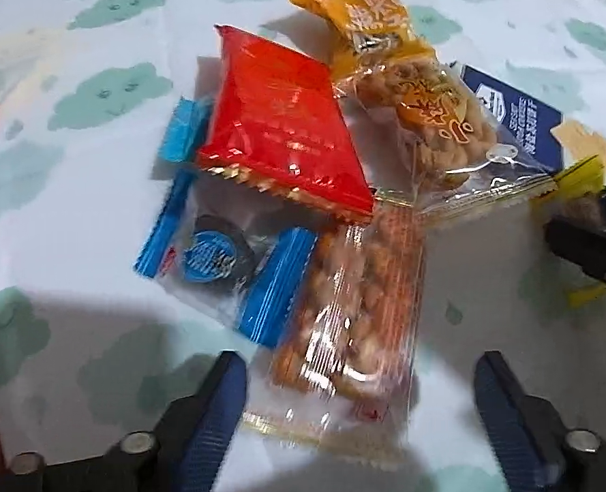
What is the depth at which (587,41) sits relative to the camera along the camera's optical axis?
0.257 m

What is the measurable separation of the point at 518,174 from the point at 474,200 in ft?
0.082

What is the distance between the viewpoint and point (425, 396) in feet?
0.461

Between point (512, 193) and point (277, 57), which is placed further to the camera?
point (277, 57)

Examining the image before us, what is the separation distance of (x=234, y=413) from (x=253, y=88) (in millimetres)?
107

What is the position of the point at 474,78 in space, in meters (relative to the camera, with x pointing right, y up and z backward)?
(0.085, 0.087, -0.190)

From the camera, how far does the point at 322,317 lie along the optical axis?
0.135 m

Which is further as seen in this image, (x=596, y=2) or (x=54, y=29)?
(x=596, y=2)

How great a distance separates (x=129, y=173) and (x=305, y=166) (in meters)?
0.091

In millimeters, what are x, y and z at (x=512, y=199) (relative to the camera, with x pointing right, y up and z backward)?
(80, 18, -147)

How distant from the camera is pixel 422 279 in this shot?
145mm

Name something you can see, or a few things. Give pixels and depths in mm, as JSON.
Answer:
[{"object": "blue-wrapped cookie", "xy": [215, 258], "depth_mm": 138}, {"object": "orange packet", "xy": [365, 13], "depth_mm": 195}, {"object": "red packet", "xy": [283, 129], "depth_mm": 133}]

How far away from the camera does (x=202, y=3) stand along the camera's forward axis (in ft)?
0.764

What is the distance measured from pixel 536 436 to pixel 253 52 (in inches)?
6.56

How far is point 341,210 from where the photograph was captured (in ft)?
0.457

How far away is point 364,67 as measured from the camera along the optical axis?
189 mm

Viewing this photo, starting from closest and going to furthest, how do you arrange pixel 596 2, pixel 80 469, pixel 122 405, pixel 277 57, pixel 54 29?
pixel 80 469 → pixel 122 405 → pixel 277 57 → pixel 54 29 → pixel 596 2

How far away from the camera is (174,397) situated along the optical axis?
5.39 inches
